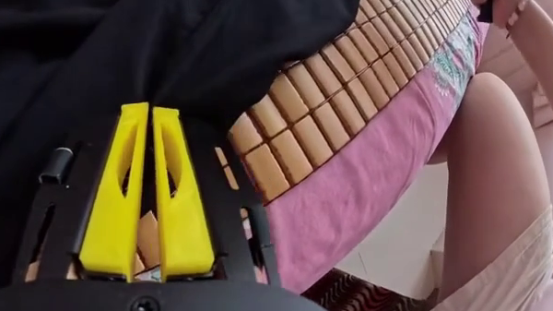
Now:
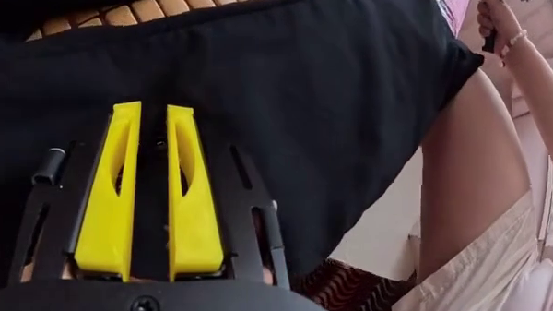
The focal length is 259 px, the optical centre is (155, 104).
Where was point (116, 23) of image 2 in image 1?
moved
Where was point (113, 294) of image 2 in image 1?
on the gripper
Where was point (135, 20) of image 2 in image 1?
moved
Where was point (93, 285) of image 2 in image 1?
on the gripper
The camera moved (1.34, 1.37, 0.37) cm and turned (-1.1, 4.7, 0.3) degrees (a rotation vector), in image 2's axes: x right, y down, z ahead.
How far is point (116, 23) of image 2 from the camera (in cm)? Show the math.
Same point in image 1: it moved, so can't triangulate
Depth by eye: about 21.1 cm
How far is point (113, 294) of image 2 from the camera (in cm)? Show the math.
Same point in image 1: it moves with the camera, so can't triangulate
Depth by eye: about 4.8 cm
